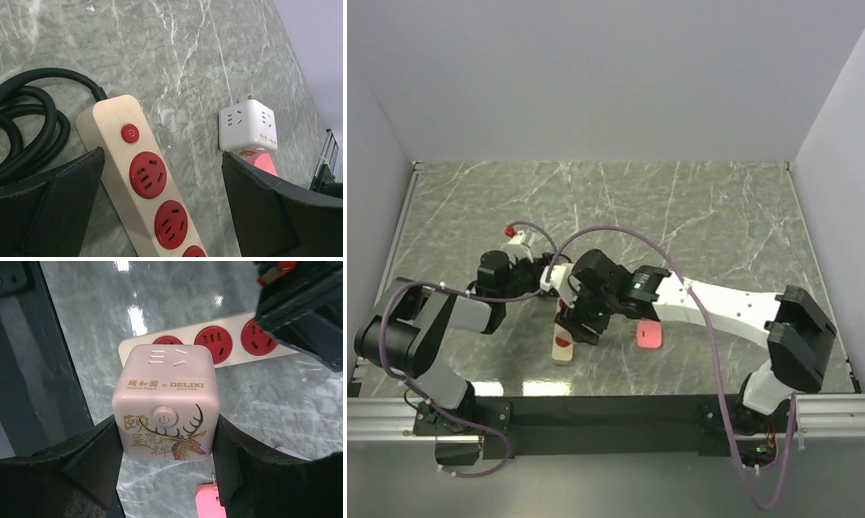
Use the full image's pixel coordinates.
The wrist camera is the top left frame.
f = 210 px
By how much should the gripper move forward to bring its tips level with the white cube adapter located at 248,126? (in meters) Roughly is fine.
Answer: 0.08m
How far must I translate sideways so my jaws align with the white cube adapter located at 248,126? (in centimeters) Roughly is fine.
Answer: right: 10cm
